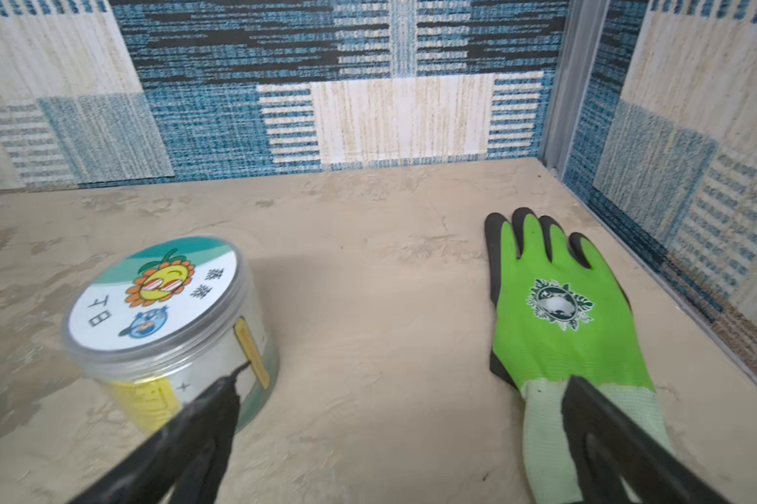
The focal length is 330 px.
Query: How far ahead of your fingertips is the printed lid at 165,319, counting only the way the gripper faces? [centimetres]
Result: 5.7cm
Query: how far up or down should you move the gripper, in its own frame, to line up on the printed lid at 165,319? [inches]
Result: 1.0in down
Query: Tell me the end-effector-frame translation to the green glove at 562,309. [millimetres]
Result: 120mm to the right / 82mm down / 124mm forward
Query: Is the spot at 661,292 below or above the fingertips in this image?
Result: above
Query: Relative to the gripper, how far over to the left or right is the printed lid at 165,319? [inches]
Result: 4.3in to the left
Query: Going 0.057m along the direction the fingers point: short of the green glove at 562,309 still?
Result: yes
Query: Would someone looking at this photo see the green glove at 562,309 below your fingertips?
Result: no
